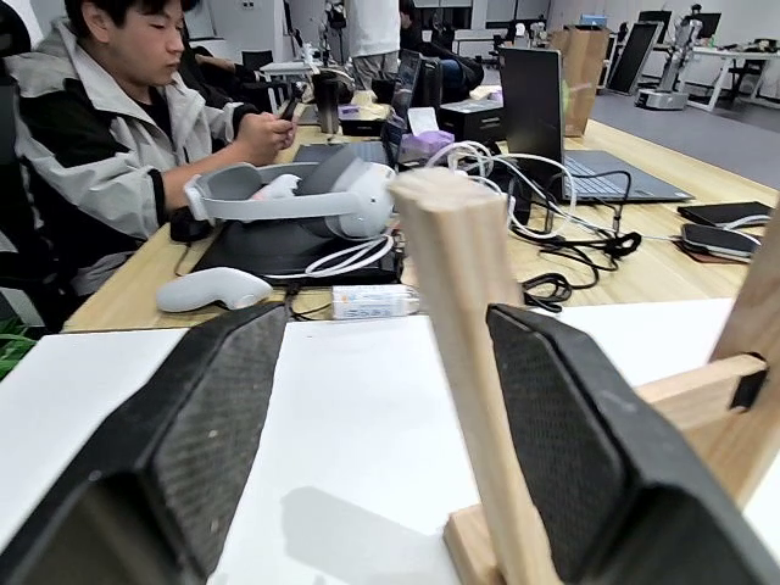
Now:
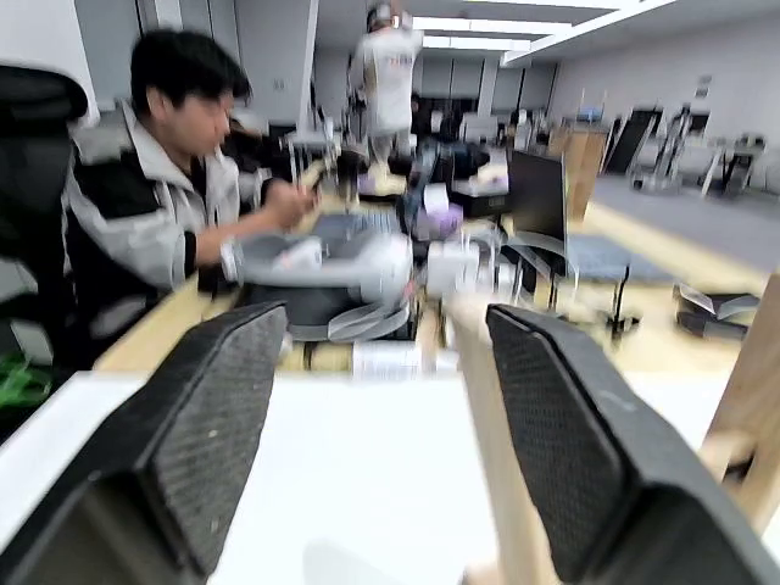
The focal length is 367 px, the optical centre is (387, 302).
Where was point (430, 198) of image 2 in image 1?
[417, 123]
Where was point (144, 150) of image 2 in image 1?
[91, 80]
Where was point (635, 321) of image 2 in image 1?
[636, 238]
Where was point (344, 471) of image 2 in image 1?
[328, 408]
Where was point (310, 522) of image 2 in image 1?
[294, 460]
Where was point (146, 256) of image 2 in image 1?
[112, 200]
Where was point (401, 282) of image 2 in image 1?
[383, 211]
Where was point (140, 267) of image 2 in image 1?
[108, 213]
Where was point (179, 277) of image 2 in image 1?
[152, 223]
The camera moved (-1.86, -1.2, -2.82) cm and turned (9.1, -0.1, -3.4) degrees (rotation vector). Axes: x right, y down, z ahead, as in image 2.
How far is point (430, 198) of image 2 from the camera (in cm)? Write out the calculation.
In image 1: (417, 123)
Lens distortion: small
With the camera's turn undone = (417, 123) rotated by (-9.1, 0.1, 3.4) degrees = (424, 192)
Shift in x = 424 - 430 = -6 px, too small to triangulate
Depth ≈ 99.8 cm
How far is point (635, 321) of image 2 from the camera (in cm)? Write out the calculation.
In image 1: (636, 238)
Lens distortion: small
With the camera's turn undone = (636, 238) rotated by (-9.1, 0.1, 3.4) degrees = (636, 312)
Shift in y = 312 - 321 = -9 px, too small to triangulate
Depth ≈ 56.3 cm
